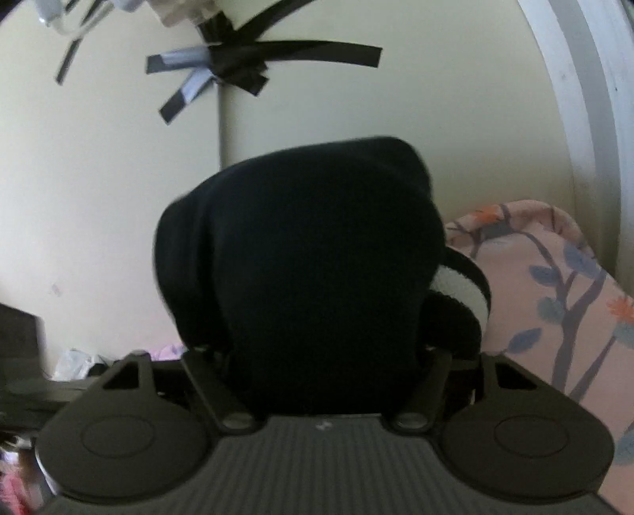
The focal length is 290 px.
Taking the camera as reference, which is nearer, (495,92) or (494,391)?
(494,391)

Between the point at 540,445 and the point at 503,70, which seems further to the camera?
the point at 503,70

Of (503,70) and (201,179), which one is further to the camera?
(201,179)

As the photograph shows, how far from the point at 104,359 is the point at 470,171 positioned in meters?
0.65

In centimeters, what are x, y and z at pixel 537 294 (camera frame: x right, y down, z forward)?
(13.6, 1.7, 15.5)

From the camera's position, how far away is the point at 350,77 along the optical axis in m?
0.17

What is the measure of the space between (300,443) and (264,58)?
8.77 inches

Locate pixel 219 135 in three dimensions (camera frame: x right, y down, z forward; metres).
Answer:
(-0.085, -0.105, 0.205)

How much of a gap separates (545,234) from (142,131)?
1.141 feet

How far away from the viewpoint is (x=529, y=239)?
7.48 inches

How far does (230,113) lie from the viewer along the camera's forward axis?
195mm

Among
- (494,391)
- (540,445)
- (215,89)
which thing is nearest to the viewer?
(540,445)

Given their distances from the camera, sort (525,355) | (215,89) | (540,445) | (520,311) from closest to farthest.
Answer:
(540,445)
(525,355)
(520,311)
(215,89)

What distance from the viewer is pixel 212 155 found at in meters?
0.21

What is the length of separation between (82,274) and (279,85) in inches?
14.28

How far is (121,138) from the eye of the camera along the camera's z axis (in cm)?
20.4

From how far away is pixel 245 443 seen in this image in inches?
2.00

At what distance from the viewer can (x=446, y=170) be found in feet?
0.69

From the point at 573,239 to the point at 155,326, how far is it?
18.98 inches

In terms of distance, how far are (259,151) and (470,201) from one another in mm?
176

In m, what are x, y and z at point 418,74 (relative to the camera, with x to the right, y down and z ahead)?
(0.065, -0.137, 0.169)

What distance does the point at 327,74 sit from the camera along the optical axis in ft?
0.57

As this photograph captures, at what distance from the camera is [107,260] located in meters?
0.29
